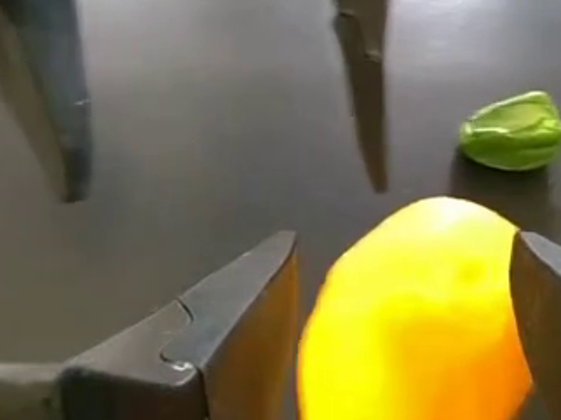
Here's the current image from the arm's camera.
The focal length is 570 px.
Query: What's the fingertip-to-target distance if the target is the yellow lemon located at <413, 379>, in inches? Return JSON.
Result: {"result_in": 1.0}
